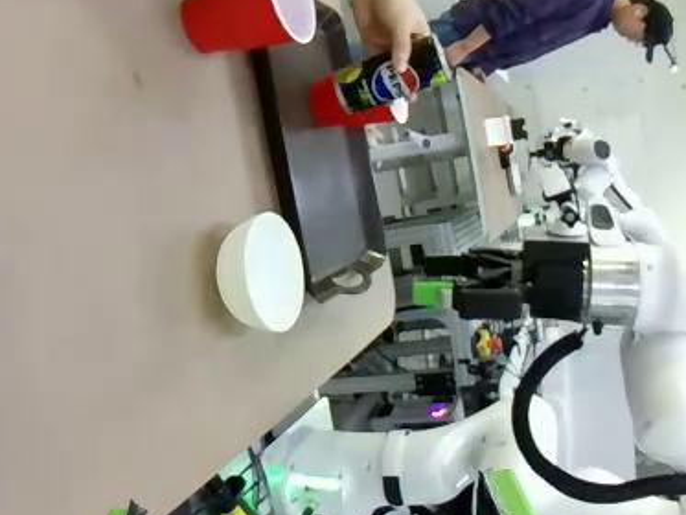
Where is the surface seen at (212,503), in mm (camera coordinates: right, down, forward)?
(-157, 306, 781)

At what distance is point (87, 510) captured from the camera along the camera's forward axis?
44.1 centimetres

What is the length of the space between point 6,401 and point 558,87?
420.1 cm

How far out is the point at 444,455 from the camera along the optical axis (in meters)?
0.91

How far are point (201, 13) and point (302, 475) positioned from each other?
643 mm

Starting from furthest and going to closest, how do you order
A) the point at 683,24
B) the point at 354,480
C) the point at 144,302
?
the point at 683,24 → the point at 354,480 → the point at 144,302

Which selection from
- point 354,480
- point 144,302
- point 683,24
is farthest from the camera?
point 683,24

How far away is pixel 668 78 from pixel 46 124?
4.33 m

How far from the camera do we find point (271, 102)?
741mm

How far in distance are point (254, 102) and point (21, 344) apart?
0.45 metres

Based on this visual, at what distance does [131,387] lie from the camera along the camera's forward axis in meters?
0.50

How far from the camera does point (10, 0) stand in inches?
16.32

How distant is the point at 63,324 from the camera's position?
439mm

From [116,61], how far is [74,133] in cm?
9.1

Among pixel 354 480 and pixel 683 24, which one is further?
pixel 683 24

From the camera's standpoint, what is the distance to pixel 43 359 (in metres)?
0.42

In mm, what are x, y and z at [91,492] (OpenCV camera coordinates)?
(-184, 175, 449)

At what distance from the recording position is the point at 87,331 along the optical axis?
1.515 ft

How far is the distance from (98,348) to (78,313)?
0.03 m

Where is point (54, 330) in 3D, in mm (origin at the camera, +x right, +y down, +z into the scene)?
(-199, 51, 431)

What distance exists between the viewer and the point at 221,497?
766 millimetres
